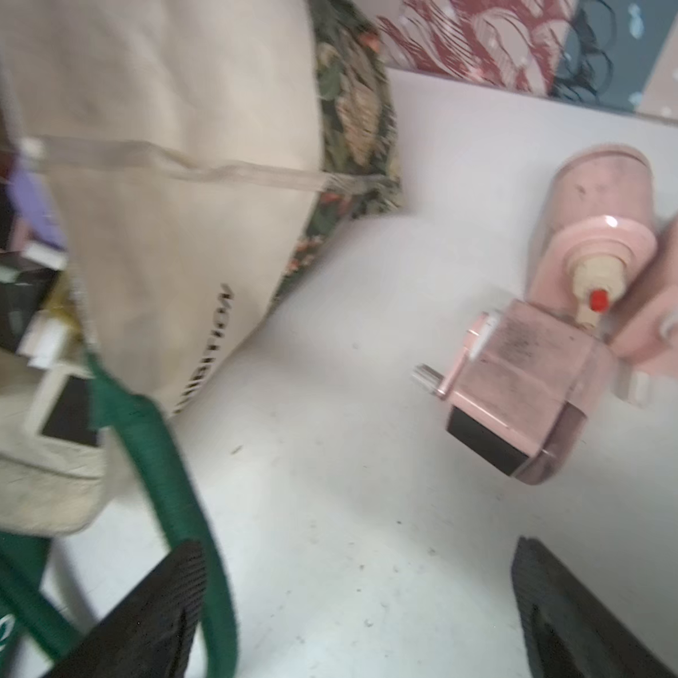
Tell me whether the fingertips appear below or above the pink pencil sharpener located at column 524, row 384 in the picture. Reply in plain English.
In the picture, the fingertips are below the pink pencil sharpener located at column 524, row 384.
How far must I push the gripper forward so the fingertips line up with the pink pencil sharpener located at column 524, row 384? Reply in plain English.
Roughly 111 mm.
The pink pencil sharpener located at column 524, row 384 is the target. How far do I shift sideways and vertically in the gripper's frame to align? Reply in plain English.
The gripper should go 86 mm to the right and 23 mm down.
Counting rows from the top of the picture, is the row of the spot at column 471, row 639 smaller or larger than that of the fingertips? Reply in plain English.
The row number is larger for the spot at column 471, row 639.
